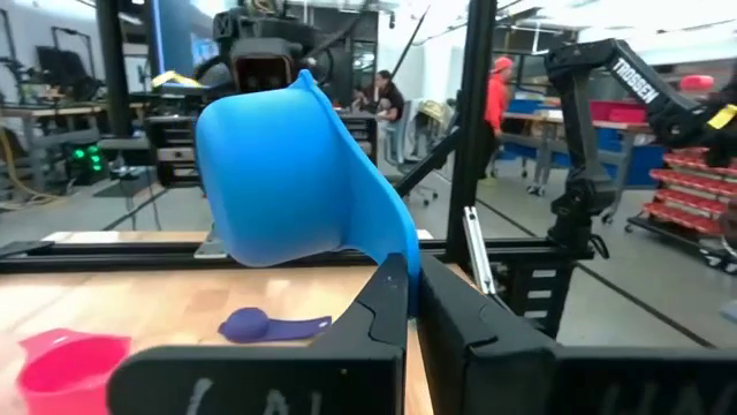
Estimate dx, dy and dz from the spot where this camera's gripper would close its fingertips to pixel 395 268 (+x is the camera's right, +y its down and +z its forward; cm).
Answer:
(-0.4, -0.5, -1.5)

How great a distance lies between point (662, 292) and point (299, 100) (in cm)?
282.8

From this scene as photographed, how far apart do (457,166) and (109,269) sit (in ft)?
1.877

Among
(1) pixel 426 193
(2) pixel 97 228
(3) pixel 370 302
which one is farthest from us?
(1) pixel 426 193

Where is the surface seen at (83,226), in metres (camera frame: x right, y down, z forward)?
(-2.354, 0.127, 3.017)

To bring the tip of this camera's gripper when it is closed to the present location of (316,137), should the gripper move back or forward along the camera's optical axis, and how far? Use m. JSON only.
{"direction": "forward", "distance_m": 0.024}

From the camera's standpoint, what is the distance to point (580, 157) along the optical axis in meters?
0.676

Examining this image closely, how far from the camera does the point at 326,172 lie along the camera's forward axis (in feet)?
0.439

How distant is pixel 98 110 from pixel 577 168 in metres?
5.526

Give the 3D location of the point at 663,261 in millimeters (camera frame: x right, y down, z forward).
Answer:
(2167, 372, 2736)

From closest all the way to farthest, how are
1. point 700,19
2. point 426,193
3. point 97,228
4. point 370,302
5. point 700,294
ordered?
1. point 370,302
2. point 700,294
3. point 97,228
4. point 426,193
5. point 700,19

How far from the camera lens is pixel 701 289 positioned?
2.308 m

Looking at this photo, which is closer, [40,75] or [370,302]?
[370,302]

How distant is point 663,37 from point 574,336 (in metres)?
4.913

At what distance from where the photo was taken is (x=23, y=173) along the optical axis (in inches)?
149.76

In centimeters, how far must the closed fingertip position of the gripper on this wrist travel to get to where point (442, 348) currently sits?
3.9

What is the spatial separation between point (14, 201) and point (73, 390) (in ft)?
14.861

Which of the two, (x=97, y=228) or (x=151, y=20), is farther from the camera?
(x=97, y=228)

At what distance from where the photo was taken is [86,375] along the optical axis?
336 mm

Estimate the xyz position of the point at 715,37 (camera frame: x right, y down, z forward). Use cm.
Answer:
(404.8, -203.9, 435.6)

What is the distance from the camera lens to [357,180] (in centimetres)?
12.9

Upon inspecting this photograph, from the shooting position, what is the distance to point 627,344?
1.751 meters

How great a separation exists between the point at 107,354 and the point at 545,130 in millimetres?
4684

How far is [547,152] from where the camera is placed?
4.322 m

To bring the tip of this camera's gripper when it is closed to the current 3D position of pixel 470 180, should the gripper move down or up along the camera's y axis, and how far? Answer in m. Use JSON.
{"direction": "up", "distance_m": 0.070}

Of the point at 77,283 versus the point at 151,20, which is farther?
the point at 151,20

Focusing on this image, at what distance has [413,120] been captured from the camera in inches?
156.23
